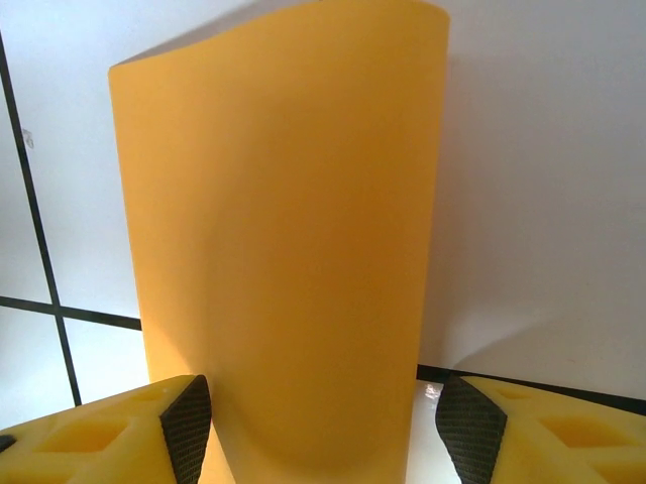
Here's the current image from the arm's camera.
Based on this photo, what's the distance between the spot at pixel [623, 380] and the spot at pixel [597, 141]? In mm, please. 46 millimeters
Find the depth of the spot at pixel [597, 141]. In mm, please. 69 millimeters
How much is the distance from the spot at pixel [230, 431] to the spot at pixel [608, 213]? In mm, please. 107 millimeters
